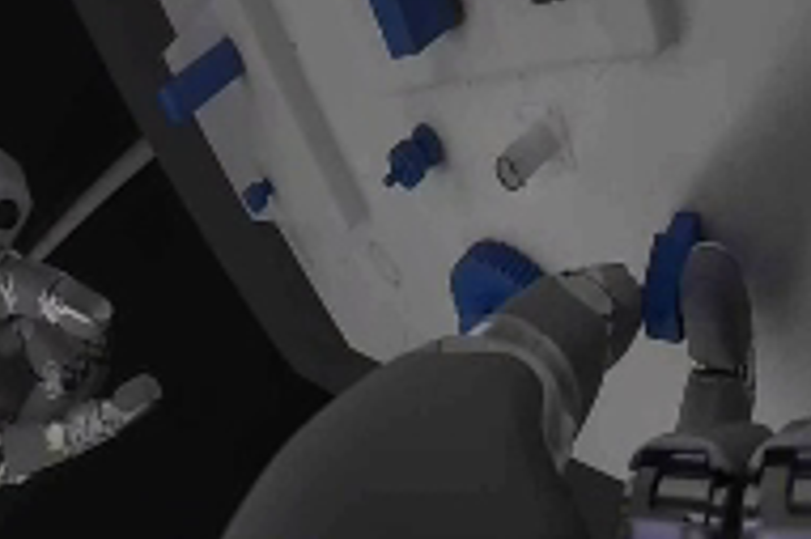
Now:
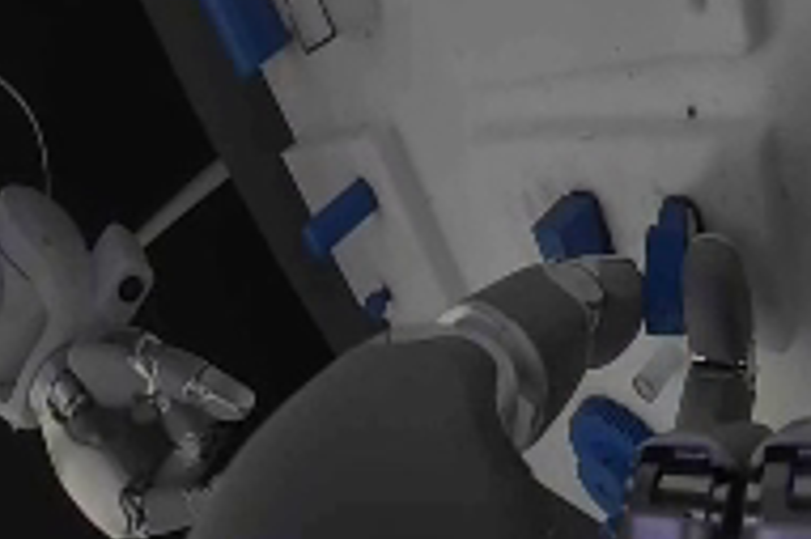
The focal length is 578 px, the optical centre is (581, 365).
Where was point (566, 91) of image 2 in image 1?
out of view
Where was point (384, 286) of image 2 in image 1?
[263, 176]
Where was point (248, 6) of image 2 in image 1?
out of view
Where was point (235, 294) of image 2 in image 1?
[166, 276]
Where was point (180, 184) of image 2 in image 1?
[106, 165]
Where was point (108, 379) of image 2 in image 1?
out of view
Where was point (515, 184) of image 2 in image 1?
out of view
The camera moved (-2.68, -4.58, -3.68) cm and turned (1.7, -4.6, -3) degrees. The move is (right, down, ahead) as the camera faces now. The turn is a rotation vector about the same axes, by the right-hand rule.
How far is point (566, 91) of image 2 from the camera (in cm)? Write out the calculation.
Match in image 1: out of view, so can't triangulate
Depth by eye ≈ 16.0 cm
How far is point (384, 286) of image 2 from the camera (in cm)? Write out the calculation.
Match in image 1: (263, 176)
Lens distortion: too large to triangulate
Depth by eye ≈ 33.5 cm
